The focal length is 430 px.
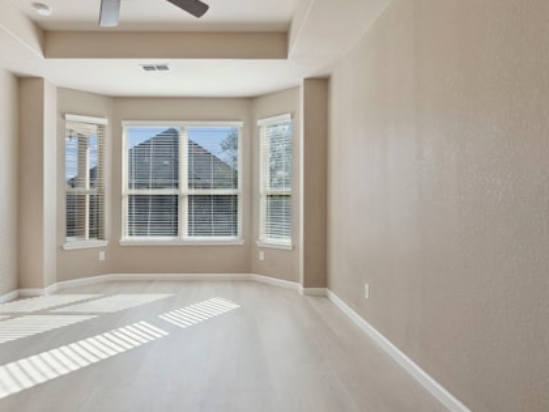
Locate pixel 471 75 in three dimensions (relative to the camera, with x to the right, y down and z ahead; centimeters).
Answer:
(99, -66, 231)

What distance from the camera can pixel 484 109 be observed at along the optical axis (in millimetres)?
2194

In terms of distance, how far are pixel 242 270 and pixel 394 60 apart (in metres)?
3.92

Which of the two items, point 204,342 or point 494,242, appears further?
point 204,342

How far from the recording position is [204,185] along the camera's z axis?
6413 millimetres

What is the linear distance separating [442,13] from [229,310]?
3296 millimetres

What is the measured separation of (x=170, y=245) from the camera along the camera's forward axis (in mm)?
6280

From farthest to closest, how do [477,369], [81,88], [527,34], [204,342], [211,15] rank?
[81,88] → [211,15] → [204,342] → [477,369] → [527,34]

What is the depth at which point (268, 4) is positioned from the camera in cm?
406

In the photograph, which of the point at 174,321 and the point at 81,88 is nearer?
the point at 174,321

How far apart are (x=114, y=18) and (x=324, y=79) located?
9.79 ft

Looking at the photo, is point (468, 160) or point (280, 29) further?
point (280, 29)

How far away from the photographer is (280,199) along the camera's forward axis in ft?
19.9

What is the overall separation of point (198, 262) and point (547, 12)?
17.3ft

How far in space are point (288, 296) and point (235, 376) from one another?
2524 millimetres

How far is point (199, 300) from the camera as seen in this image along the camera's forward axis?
16.4ft

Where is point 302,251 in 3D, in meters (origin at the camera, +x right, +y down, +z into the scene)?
(0.34, 0.58, 5.47)

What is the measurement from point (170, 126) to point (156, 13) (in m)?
2.33

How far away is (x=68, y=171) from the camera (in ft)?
18.6

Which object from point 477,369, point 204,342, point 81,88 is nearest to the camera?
point 477,369

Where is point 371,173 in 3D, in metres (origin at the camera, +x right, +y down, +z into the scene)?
(0.82, -0.28, 3.81)

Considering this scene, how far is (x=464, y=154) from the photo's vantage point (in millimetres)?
2360

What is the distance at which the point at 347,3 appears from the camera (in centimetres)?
336
